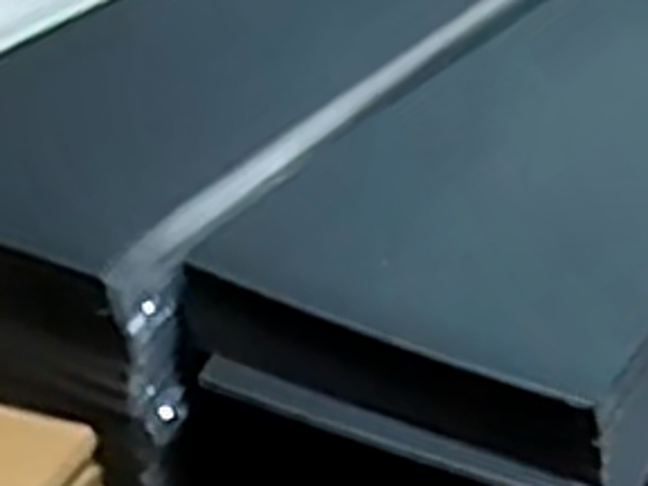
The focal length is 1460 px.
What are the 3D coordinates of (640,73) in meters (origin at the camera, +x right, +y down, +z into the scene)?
(0.182, -0.097, 0.852)

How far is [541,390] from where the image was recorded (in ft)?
1.98

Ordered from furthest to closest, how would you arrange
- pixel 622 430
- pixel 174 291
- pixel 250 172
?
pixel 250 172
pixel 174 291
pixel 622 430

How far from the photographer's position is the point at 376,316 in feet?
2.14

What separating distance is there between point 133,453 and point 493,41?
34.8 cm

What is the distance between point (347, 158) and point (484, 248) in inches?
3.88

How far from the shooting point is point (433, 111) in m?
0.81

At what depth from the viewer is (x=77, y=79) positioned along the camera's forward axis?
1.01m

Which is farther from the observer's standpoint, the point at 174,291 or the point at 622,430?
the point at 174,291

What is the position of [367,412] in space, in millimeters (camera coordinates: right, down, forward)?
(20, 77, 655)

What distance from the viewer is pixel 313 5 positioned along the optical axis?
42.23 inches

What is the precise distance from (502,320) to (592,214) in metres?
0.11

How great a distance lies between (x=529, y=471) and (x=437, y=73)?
12.06 inches

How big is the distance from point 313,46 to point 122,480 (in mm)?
452

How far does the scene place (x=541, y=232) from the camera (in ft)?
2.33

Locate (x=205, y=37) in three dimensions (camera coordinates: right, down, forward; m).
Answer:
(-0.085, -0.147, 1.053)

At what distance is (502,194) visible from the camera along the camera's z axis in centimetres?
74.2

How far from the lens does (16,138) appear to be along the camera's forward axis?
97.5 cm

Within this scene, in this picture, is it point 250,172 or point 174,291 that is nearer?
point 174,291

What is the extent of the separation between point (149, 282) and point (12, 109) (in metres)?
0.36

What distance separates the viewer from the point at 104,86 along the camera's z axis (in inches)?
40.14

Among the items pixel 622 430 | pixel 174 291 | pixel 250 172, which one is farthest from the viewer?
pixel 250 172
